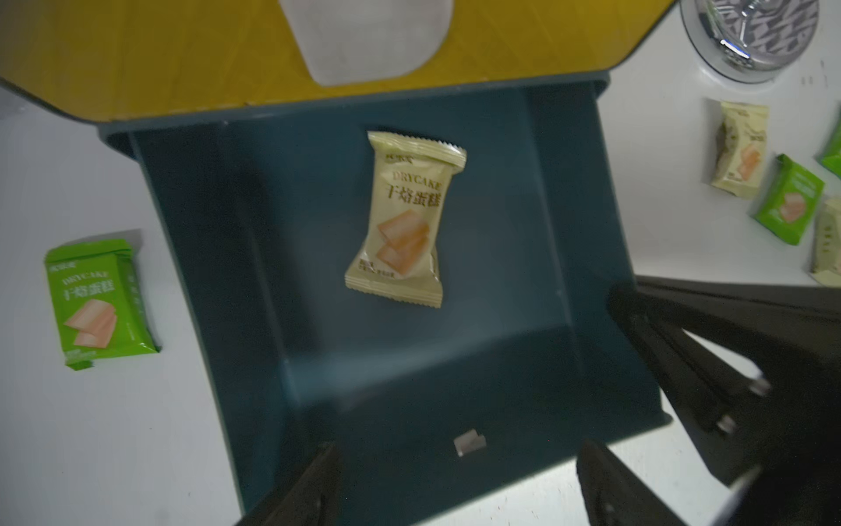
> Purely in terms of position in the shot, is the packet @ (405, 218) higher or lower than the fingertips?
The packet @ (405, 218) is higher in the shot.
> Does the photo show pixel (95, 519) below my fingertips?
Yes.
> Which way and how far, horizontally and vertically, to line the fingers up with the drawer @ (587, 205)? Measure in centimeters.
Just 8.6 cm to the right and 4.5 cm up.
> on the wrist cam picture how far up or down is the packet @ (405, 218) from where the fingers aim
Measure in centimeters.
Approximately 3.4 cm up.
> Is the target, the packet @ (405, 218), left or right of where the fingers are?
Left, that's it.
